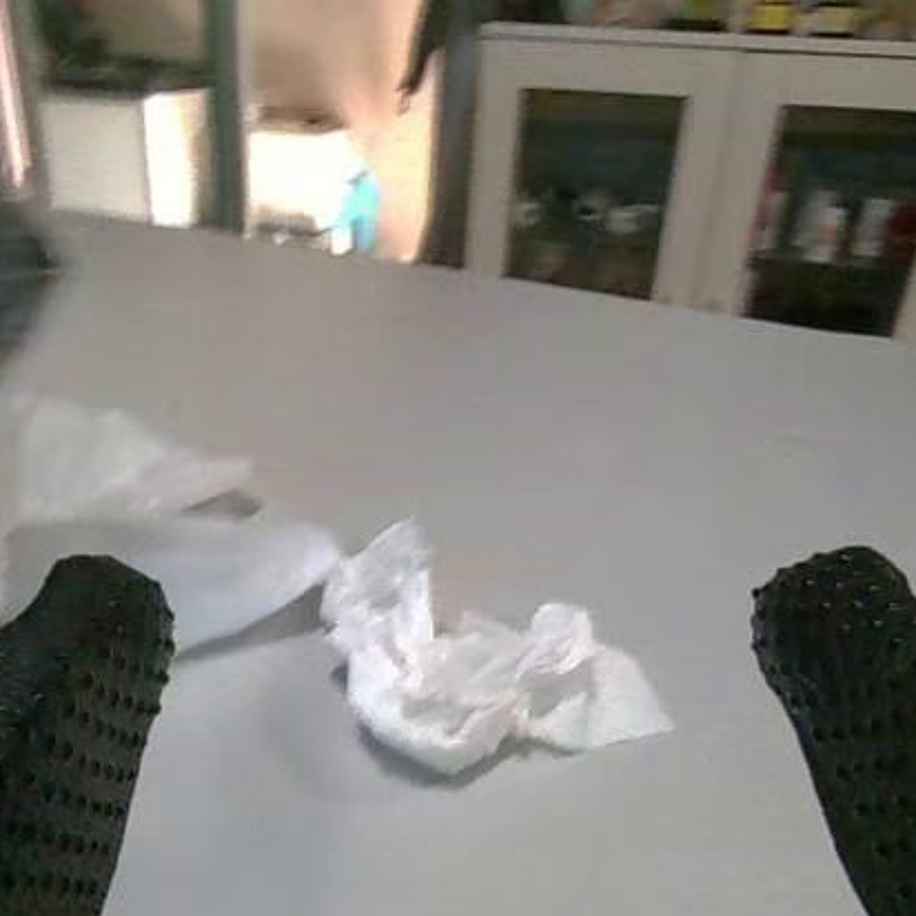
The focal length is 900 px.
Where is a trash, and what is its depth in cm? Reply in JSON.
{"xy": [482, 686], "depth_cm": 22.1}
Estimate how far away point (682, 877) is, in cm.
19.1
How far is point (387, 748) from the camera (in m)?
0.22
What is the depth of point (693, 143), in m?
1.10
